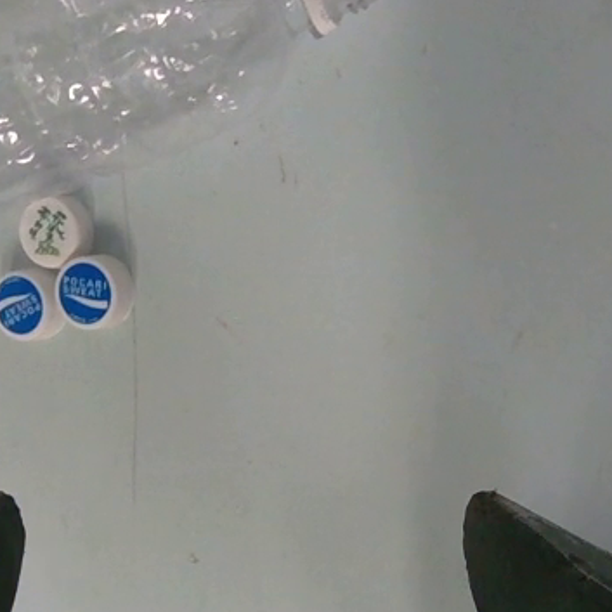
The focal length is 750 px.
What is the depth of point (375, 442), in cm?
28.6
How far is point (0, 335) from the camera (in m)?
0.337
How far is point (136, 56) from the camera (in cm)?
28.8
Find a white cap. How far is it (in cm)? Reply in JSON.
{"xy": [56, 226], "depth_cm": 30.3}
